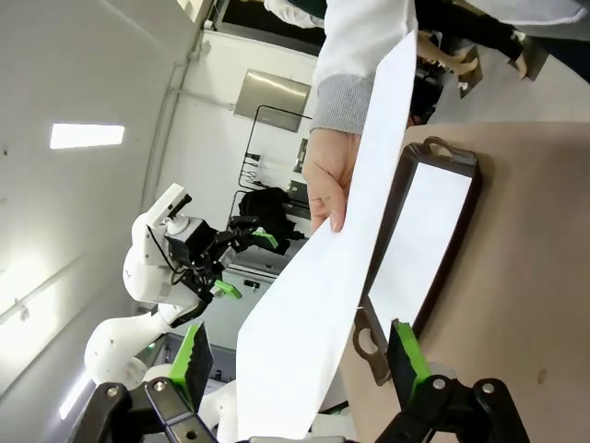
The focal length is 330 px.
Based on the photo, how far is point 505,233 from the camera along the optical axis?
0.34m

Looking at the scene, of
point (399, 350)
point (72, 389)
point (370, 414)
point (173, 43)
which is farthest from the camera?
point (173, 43)

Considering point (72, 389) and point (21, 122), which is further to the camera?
point (72, 389)

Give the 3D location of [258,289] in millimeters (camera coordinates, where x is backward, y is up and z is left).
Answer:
(-4451, -815, 510)

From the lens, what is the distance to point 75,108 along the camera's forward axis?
202.4cm

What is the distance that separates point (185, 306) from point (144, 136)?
3.29 m

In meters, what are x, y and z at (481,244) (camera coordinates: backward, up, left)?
(-0.379, -0.019, -0.236)

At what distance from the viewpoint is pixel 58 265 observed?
2.33 meters

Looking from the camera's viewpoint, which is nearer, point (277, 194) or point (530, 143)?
point (530, 143)

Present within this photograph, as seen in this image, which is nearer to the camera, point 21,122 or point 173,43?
point 21,122

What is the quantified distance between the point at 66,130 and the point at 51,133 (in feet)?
0.62

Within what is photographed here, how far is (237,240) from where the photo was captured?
0.51 m

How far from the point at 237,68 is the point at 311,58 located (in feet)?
2.90

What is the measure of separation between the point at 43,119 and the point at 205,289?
2176 millimetres

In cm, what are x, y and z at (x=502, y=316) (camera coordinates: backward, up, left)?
(-30.7, -9.5, -22.6)

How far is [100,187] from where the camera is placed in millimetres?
2787

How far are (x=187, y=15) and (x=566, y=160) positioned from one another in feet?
13.19

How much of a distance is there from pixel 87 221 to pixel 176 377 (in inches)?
125.70

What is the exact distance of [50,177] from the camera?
1988 millimetres

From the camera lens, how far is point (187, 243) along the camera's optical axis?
1.578ft

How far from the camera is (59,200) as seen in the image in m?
2.17

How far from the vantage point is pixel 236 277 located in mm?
4446

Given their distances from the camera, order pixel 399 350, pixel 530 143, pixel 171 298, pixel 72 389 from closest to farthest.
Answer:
1. pixel 399 350
2. pixel 530 143
3. pixel 171 298
4. pixel 72 389
